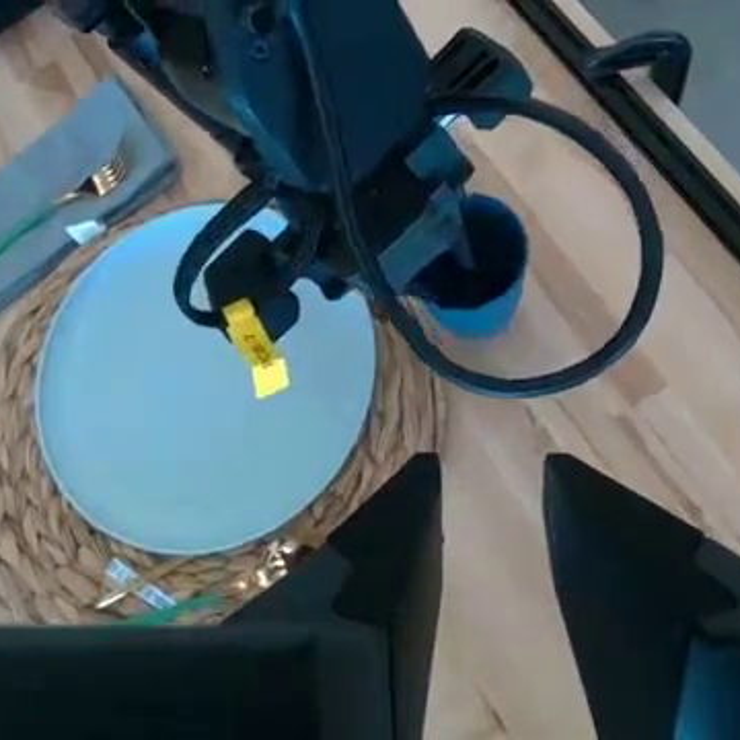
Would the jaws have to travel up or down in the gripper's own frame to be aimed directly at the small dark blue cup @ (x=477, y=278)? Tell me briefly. Move down.
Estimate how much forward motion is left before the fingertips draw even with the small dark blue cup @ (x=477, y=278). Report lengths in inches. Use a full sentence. Along the tool axis, the small dark blue cup @ (x=477, y=278) sits beyond the tool tip by 11.8 inches.
